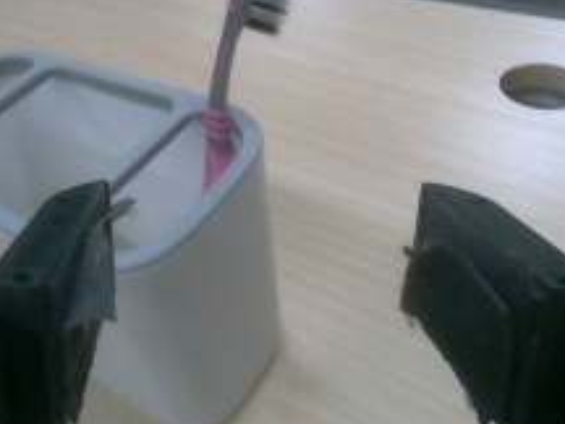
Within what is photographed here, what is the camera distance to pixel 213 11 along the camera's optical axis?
0.479m

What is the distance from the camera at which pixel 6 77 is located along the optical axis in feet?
0.761

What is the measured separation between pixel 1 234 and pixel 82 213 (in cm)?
9.8

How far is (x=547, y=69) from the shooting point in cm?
38.4

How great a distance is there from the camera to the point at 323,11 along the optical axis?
0.460 meters

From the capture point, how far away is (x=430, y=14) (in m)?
0.441

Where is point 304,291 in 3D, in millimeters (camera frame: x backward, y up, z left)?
(-273, -37, -9)

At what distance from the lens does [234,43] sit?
0.560ft

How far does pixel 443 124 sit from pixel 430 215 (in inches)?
10.49

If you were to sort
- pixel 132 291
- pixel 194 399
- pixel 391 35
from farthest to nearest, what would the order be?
pixel 391 35
pixel 194 399
pixel 132 291

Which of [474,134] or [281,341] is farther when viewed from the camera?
[474,134]

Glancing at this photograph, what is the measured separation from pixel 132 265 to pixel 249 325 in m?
0.076

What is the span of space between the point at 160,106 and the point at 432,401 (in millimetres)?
154

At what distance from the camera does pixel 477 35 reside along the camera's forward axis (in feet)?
1.363

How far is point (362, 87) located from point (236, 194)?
23.9cm

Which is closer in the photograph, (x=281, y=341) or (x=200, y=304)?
(x=200, y=304)

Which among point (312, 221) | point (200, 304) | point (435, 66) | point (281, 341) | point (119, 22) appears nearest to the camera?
point (200, 304)

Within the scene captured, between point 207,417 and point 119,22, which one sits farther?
point 119,22

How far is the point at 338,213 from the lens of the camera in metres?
0.306

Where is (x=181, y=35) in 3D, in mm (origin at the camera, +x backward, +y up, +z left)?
(-458, 146, 84)

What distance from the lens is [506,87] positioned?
386mm

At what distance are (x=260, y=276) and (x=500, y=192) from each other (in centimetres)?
16.3

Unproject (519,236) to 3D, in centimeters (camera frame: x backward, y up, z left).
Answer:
(-8.3, -0.3, -3.2)
